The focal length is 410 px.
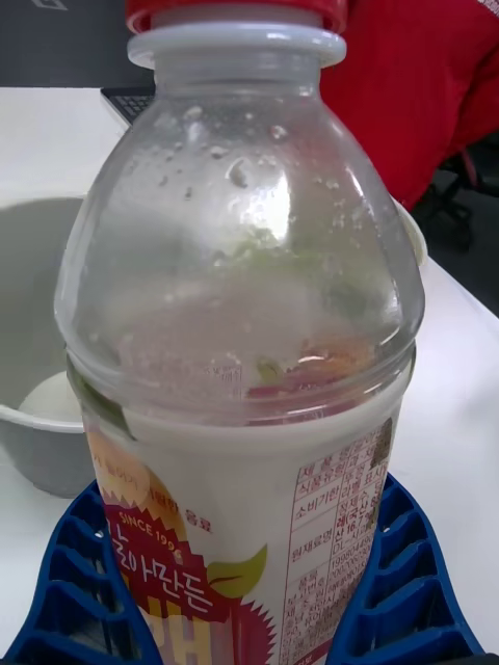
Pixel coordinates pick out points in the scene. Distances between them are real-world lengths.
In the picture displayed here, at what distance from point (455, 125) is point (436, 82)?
0.368 feet

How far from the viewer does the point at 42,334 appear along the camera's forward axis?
1.293 ft

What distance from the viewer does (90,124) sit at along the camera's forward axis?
2.537 ft

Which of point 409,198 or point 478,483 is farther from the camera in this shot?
point 409,198

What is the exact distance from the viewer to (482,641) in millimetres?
441

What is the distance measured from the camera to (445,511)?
522 mm

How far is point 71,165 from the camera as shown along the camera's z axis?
687mm

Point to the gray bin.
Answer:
(30,415)

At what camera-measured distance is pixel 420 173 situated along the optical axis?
3.141 ft

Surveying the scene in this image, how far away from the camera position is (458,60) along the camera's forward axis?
779mm

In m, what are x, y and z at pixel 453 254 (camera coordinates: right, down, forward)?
(1.250, -0.490, 2.470)

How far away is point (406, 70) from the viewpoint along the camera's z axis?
2.682ft

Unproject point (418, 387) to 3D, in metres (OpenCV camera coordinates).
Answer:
(0.269, 0.083, 0.643)

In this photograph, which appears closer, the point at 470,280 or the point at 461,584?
the point at 461,584

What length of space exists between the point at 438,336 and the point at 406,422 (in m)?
0.221

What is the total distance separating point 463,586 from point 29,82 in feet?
3.842

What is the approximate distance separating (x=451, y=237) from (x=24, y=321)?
2749mm

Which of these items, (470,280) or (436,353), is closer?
(436,353)
